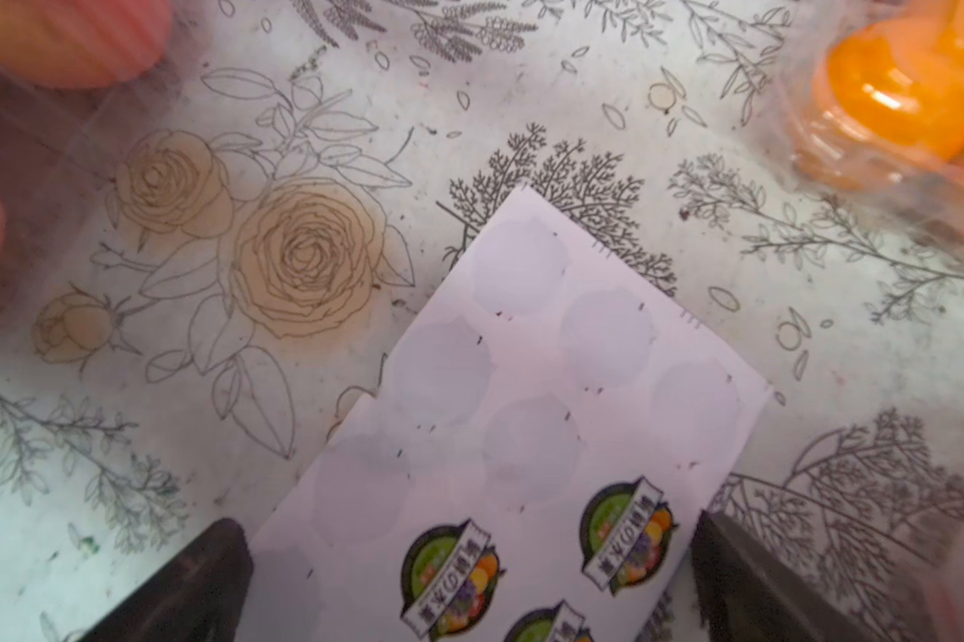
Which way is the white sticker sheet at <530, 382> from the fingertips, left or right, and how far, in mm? Maybe 14 millimeters right.
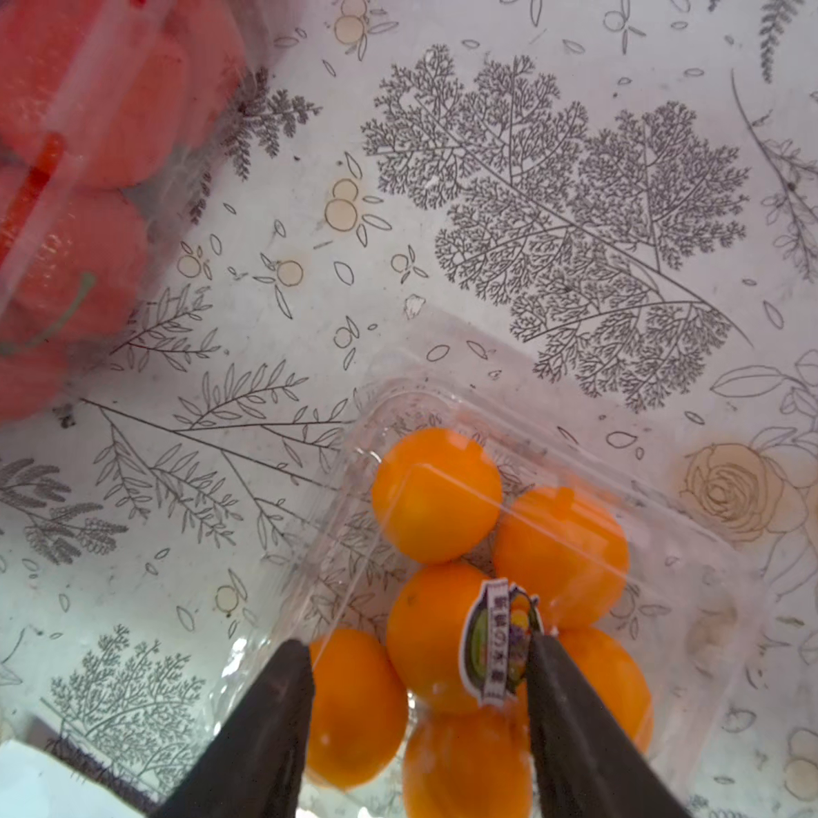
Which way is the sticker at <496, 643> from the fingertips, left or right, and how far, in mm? Maybe 16 millimeters right.
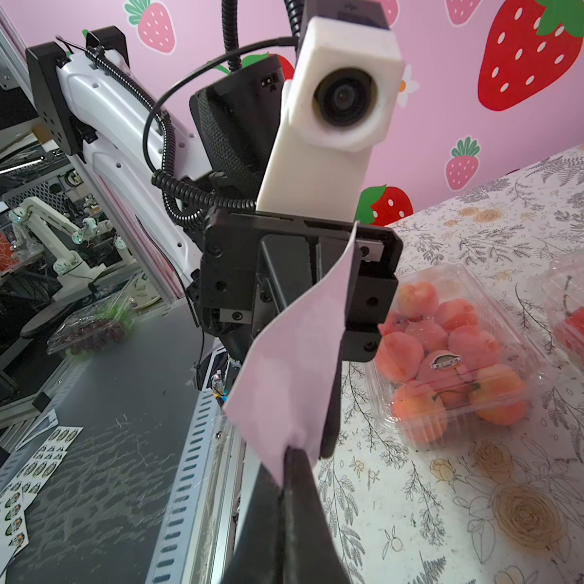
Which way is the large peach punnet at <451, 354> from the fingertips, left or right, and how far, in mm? Maybe 152 millimeters right.
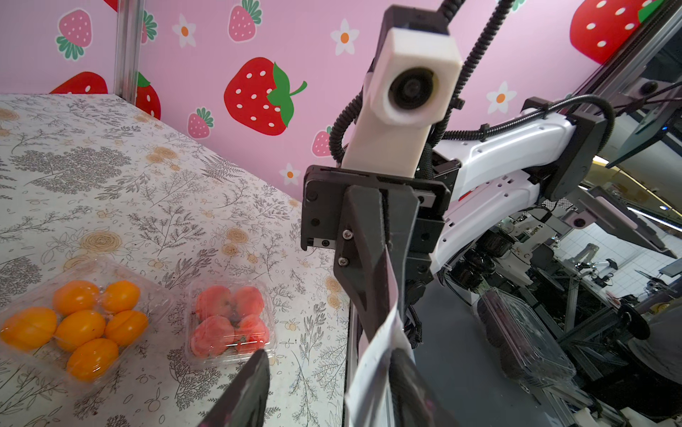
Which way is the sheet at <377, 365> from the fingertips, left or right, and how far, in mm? Maybe 15 millimeters right.
